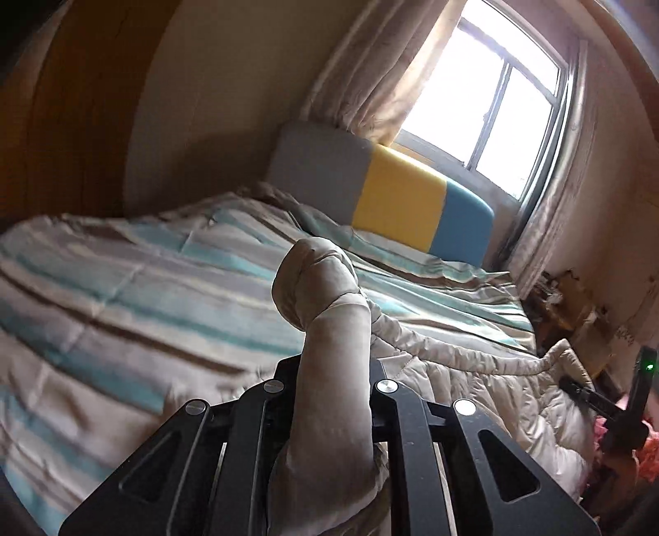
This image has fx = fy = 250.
### Tell me which of the point at (364, 199) and the point at (381, 288) is more distant from the lens.
point at (364, 199)

### Tell me which of the point at (197, 122) and the point at (141, 273) is more distant from the lens.
point at (197, 122)

### Tell me which of the point at (506, 114) and the point at (150, 93) is more distant from the lens.
point at (506, 114)

### Between the point at (150, 93) and the point at (381, 288), how far is it? Give it in mm. Leave out the unit.
1573

### Distance, the point at (364, 199) to the point at (506, 114)? Give it in mm. Leave out the unit.
1208

### What's the range from the camera to the point at (281, 113)? Give it in mm. Leave out the unit.
1021

### Q: distance between the point at (281, 113) and the point at (141, 273)? Give it in mm. Leave out the unit.
1038

